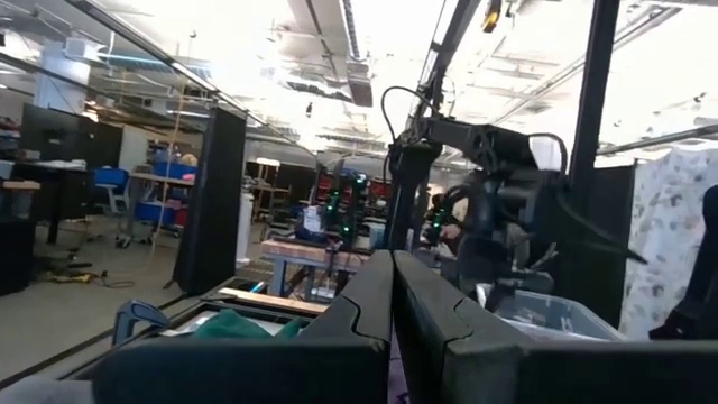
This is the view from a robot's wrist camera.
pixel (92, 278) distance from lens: 12 ft.
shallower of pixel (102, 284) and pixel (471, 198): Pixel (471, 198).
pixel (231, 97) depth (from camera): 19 ft.
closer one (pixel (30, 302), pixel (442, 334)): Pixel (442, 334).
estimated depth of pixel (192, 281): 11 ft.
